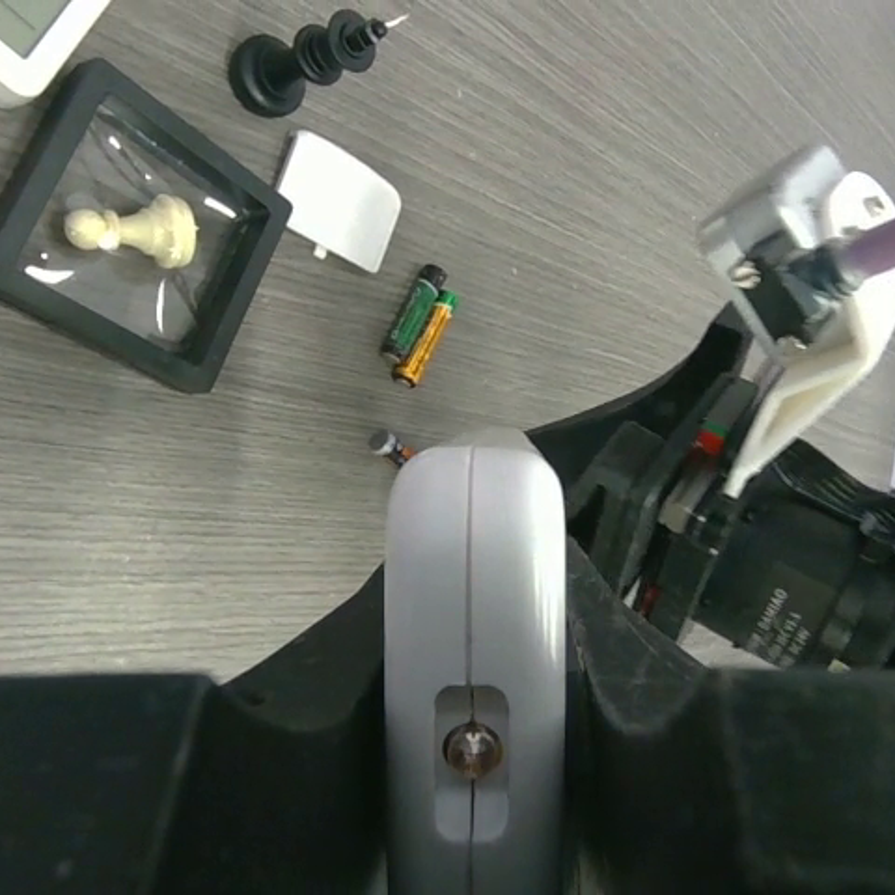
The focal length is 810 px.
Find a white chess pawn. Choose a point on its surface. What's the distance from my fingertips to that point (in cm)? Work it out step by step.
Where the fingertips would meet: pixel (482, 548), depth ≈ 14.9 cm
White chess pawn: pixel (155, 232), depth ≈ 23.1 cm
Ahead = object depth - fingertip depth = 23.1 - 14.9 = 8.2 cm
Right of the fingertips ≈ -9.6 cm
Down from the fingertips ≈ -8.1 cm
Straight-line distance = √(ahead² + right² + down²) = √(8.2² + (-9.6)² + (-8.1)²) = 15.0 cm
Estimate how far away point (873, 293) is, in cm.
16.9
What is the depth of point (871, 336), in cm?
17.1
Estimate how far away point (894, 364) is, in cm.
77.7
